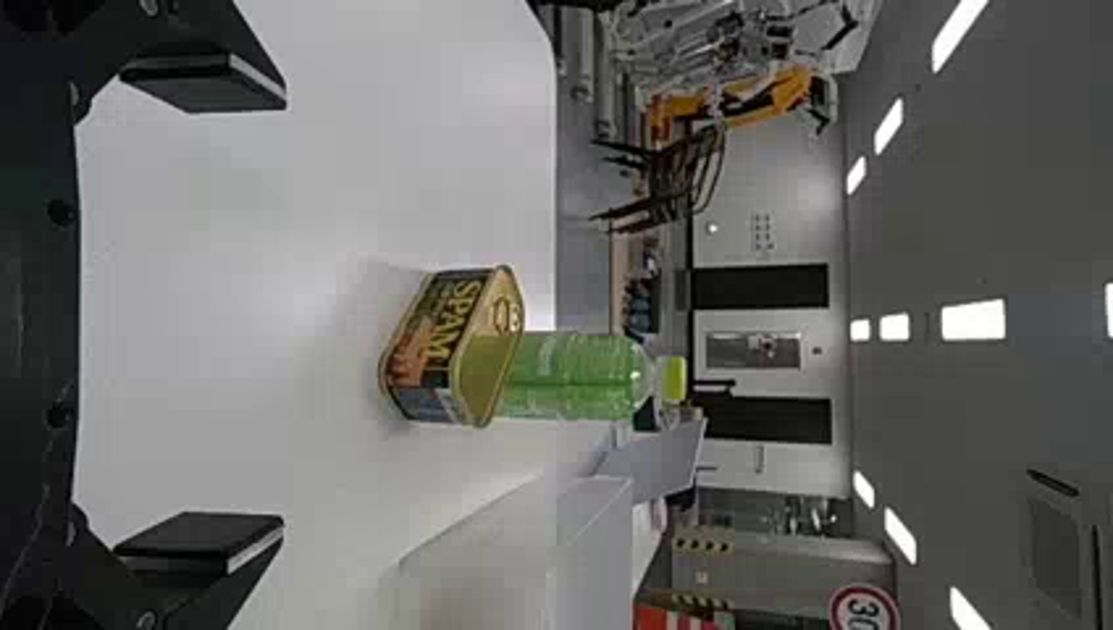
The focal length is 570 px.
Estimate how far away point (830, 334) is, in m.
7.421
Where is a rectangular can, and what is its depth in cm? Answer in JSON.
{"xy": [447, 360], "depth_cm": 30.0}
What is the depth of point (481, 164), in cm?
43.7
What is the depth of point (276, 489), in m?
0.241
